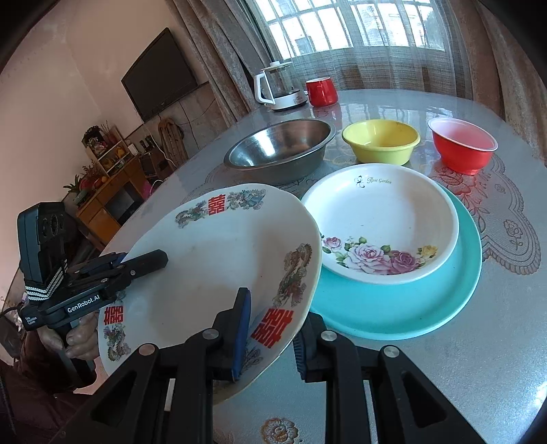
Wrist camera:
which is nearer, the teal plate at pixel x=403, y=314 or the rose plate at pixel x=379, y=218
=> The closer one is the teal plate.
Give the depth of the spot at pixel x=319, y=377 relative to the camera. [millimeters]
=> The depth is 66 millimeters.
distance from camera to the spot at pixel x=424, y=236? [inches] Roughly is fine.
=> 6 inches, roughly.
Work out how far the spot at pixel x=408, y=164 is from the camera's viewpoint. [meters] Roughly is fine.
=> I'd say 0.23 meters.
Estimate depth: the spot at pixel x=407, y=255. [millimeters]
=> 147 millimeters or so.
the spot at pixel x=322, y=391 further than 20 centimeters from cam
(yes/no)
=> No
